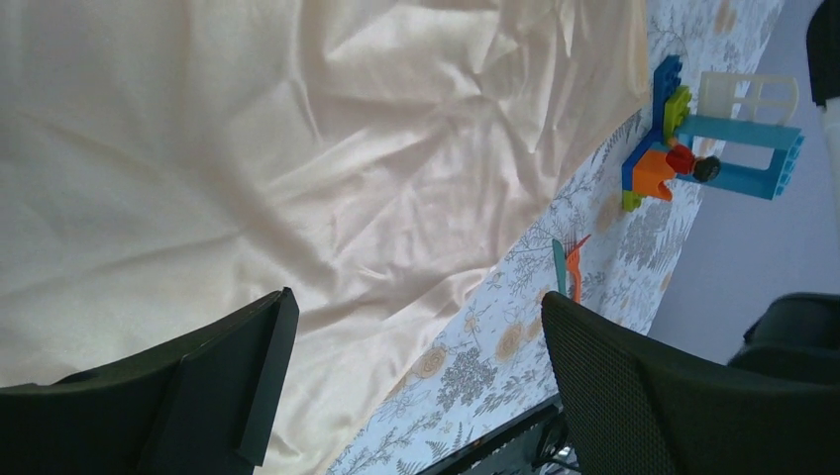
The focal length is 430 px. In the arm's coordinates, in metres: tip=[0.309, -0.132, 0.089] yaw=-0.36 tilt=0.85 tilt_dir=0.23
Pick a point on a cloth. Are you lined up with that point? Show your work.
Cloth: at (325, 147)
Where the gripper would land if lowered vertically: (304, 229)
Error right in the image ~ 0.014 m
Error up in the image ~ 0.037 m
Image right, in the arm's axes = (cos(yaw), sin(yaw)) = (cos(-0.36), sin(-0.36)) = (0.936, -0.352)
Image up, in the arm's axes = (-sin(yaw), cos(yaw)) = (0.352, 0.936)
Move = error right * image right + error up * image up = 0.014 * (0.936, -0.352) + 0.037 * (0.352, 0.936) = (0.026, 0.030) m
Target = tip + move = (0.309, -0.132) + (0.026, 0.030) = (0.335, -0.102) m
Distance to move = sqrt(0.026**2 + 0.030**2) = 0.040 m
Lined up (within 0.02 m)? 0.040 >= 0.02, so no
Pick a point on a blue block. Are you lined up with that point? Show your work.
Blue block: at (649, 141)
Where the gripper would land if lowered vertically: (304, 229)
Error right in the image ~ 0.384 m
Error up in the image ~ -0.010 m (measured in the arm's xy plane; from this camera angle, the point appears above the landing spot)
Image right, in the arm's axes = (cos(yaw), sin(yaw)) = (cos(-0.36), sin(-0.36)) = (0.936, -0.352)
Image up, in the arm's axes = (-sin(yaw), cos(yaw)) = (0.352, 0.936)
Move = error right * image right + error up * image up = 0.384 * (0.936, -0.352) + (-0.010) * (0.352, 0.936) = (0.356, -0.145) m
Target = tip + move = (0.309, -0.132) + (0.356, -0.145) = (0.665, -0.277) m
Distance to move = sqrt(0.356**2 + (-0.145)**2) = 0.384 m
Lined up (within 0.02 m)? 0.384 >= 0.02, so no
